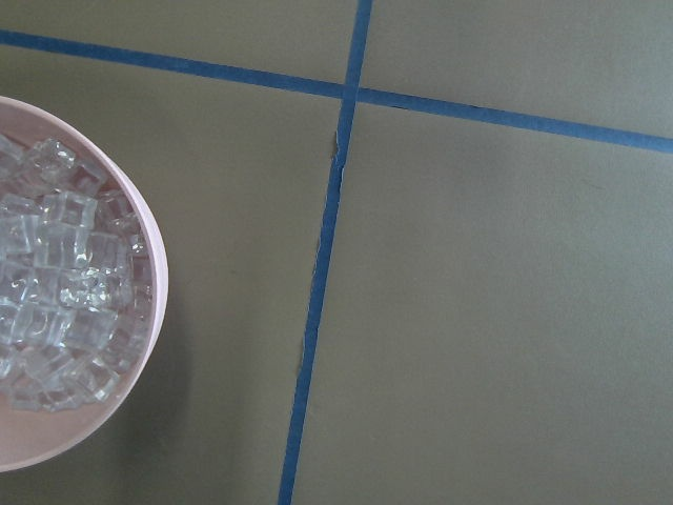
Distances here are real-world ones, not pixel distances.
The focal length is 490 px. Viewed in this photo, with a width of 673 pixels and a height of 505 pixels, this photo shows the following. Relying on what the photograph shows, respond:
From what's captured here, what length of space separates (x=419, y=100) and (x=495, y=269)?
0.13 m

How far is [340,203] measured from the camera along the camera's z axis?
348 millimetres

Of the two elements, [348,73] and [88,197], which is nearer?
[88,197]

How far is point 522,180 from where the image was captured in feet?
1.14

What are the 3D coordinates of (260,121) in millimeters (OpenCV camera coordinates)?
(-55, -92, 344)

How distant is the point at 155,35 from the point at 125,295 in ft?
0.60

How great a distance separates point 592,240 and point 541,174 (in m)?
0.06

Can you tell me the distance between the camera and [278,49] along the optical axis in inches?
13.47

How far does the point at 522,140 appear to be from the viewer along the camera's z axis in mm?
347

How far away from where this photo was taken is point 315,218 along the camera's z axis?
13.69 inches

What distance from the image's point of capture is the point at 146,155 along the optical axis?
1.128 feet

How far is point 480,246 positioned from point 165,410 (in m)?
0.26

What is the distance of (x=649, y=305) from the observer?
35.4cm

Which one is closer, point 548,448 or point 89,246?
point 89,246

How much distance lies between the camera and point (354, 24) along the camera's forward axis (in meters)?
0.34

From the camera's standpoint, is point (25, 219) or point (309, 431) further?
point (309, 431)

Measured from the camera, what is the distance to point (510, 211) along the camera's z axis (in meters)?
0.35

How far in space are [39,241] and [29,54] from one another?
15.0cm

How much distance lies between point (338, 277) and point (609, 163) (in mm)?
211

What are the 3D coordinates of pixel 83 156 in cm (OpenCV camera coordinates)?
(-15.5, -5.8, 29.7)

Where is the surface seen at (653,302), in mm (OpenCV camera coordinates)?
(230, 38, 353)
